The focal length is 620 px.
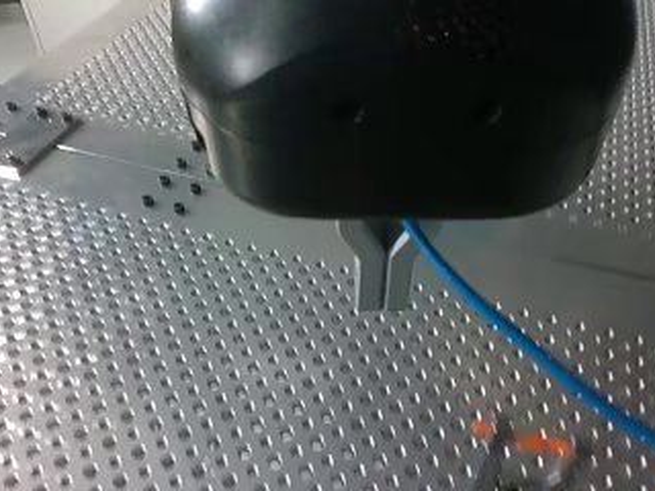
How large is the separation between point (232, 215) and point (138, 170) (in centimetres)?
11.2

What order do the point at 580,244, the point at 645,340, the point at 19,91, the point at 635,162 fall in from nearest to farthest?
the point at 645,340 → the point at 580,244 → the point at 635,162 → the point at 19,91

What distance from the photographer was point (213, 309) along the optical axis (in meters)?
0.46

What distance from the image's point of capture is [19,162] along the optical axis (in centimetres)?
58.0

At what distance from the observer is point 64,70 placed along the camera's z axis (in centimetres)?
72.1

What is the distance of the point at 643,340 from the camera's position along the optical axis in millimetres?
439

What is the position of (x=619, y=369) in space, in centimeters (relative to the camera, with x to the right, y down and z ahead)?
(20.0, 8.5, 42.2)

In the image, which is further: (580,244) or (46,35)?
(46,35)

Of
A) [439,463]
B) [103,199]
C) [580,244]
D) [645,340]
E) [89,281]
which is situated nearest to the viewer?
[439,463]

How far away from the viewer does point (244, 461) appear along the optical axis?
370mm

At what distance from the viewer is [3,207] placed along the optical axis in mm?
544

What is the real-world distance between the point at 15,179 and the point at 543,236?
1.540ft

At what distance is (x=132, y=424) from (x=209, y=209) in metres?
0.21

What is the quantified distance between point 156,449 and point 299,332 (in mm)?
126

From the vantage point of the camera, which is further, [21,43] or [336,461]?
[21,43]

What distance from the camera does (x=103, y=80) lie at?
70.3 cm

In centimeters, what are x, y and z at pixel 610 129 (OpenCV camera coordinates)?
(29.0, -11.8, 63.9)

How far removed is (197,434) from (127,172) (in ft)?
0.95

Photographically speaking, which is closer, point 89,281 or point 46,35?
point 89,281

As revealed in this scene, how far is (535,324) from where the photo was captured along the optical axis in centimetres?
45.2

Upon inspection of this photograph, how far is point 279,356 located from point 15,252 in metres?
0.24

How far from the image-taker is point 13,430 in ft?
1.26

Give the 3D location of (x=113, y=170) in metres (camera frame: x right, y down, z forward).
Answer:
(-0.198, -0.069, 0.582)
